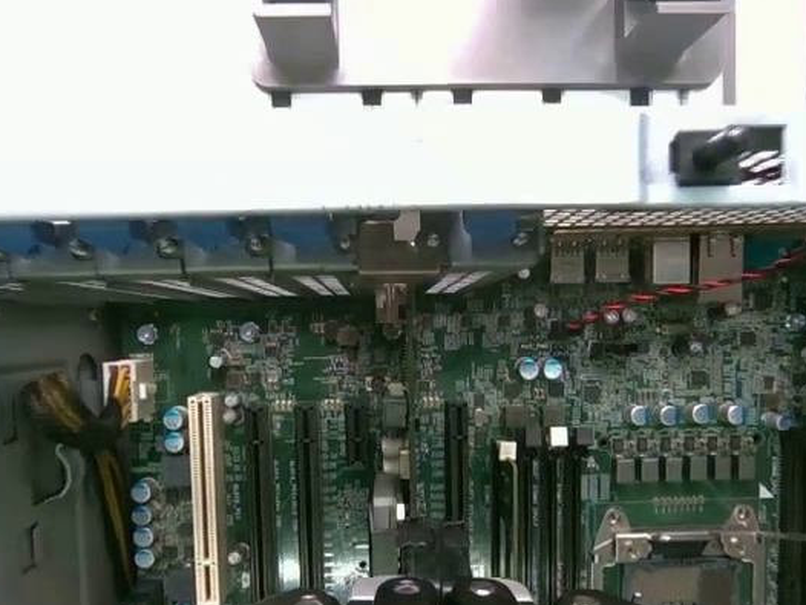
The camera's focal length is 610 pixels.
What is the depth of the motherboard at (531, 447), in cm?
25.9
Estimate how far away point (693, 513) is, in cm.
25.7
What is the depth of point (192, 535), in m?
0.251
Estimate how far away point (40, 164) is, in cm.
9.7
